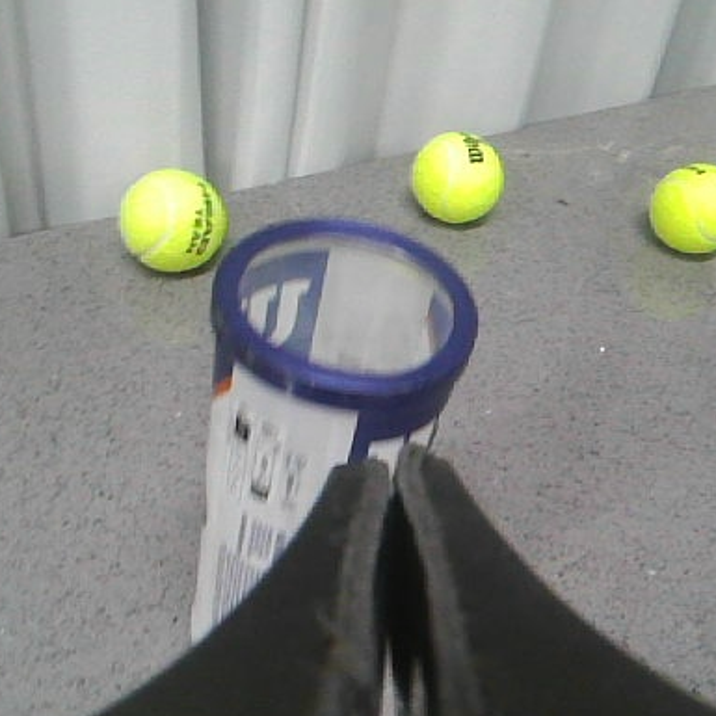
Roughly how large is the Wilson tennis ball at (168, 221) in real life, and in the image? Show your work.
Physical span: about 6.6 cm
Edge pixels: (119, 221), (227, 221)
Span in the image = 227 - 119 = 108 px
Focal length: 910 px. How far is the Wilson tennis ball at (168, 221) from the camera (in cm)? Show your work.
Distance = focal length * physical span / span in the image = 910 * 6.6 / 108 = 55.6 cm
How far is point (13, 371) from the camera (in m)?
0.517
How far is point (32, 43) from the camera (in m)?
0.565
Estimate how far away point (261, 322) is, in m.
0.297
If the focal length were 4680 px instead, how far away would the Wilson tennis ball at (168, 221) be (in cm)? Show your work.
Distance = focal length * physical span / span in the image = 4680 * 6.6 / 108 = 286.0 cm
